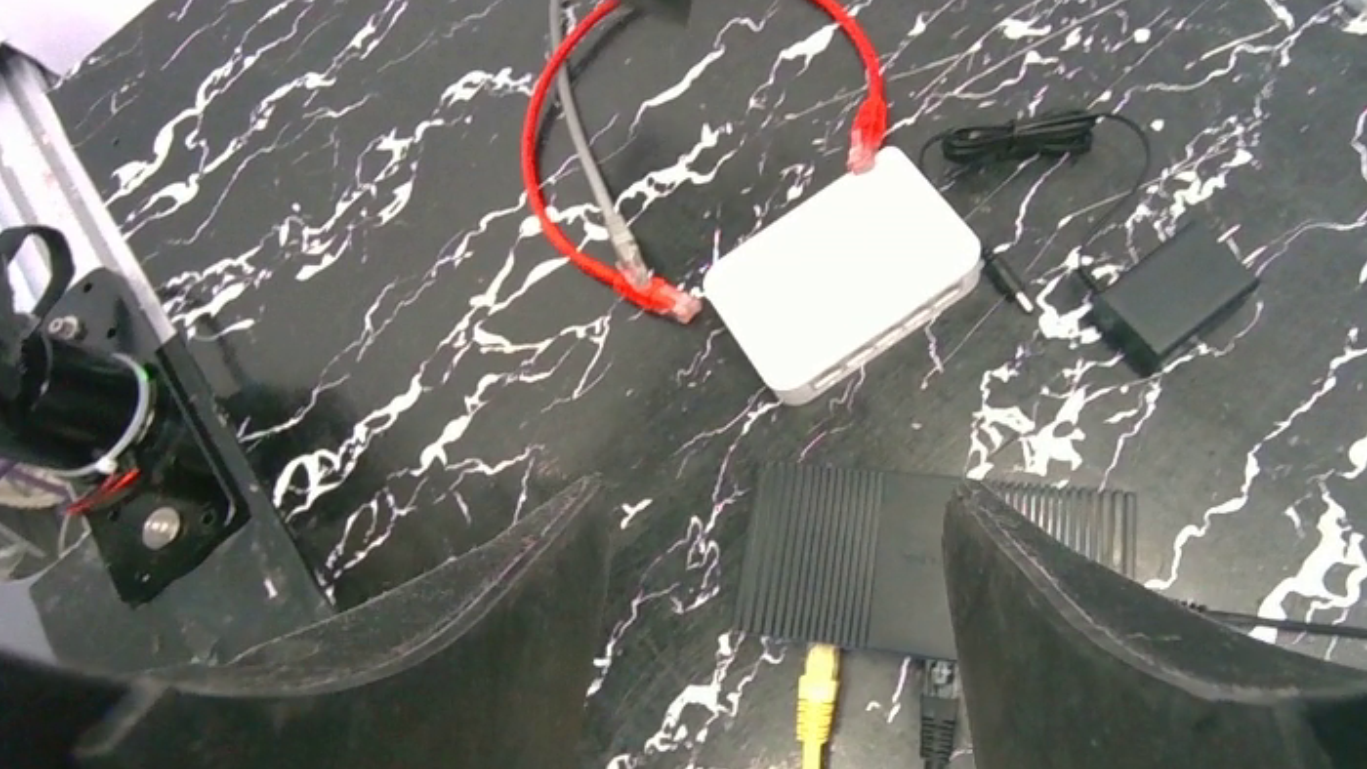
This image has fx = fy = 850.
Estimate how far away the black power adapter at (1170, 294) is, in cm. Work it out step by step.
Actual size: about 3.5 cm
Edge pixels: (1142, 259), (1201, 333)
Size in pixels = sqrt((1201 - 1142)^2 + (333 - 259)^2) = 95 px
Distance = focal length * actual size / size in pixels = 850 * 3.5 / 95 = 31.3 cm
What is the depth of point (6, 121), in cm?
54.8
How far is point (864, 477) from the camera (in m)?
0.322
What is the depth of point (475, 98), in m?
0.461
